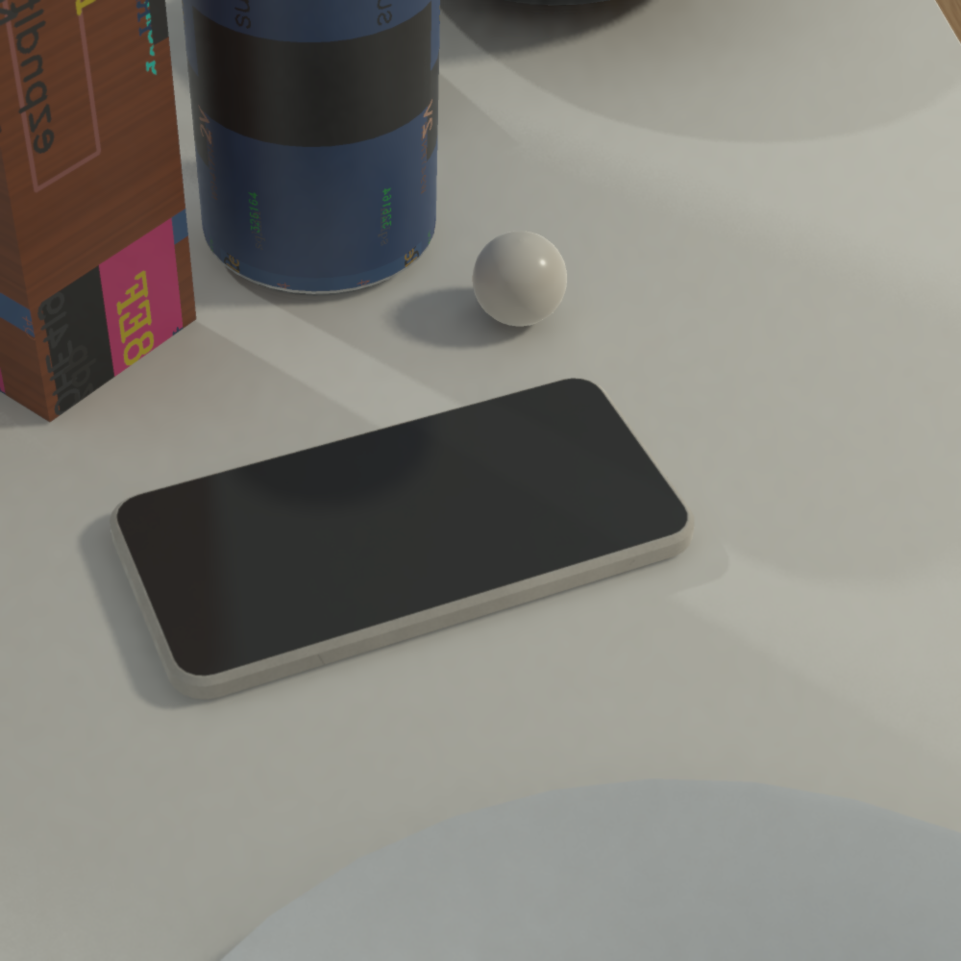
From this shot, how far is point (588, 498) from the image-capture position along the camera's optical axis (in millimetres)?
497

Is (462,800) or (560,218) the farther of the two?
(560,218)

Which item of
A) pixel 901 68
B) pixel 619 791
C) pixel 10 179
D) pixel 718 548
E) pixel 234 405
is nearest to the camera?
pixel 619 791

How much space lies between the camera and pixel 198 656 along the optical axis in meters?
0.45

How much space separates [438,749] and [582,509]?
0.08 metres

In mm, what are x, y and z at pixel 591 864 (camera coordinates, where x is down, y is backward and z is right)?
(84, -406, 24)

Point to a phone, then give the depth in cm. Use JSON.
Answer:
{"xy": [393, 534], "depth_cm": 48.5}

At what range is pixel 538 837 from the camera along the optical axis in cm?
40.7

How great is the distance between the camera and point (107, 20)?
46.7 cm

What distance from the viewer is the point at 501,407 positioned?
521mm

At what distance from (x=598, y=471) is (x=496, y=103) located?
0.637ft

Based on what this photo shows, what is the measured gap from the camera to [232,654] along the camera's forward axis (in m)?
0.45

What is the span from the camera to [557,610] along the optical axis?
1.571 feet

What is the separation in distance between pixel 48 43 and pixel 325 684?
0.17m

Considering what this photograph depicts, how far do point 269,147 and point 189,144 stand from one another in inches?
4.14

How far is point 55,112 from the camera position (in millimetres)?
467

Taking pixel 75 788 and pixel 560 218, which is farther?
pixel 560 218

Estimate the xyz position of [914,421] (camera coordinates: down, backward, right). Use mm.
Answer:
(-17, -535, 126)
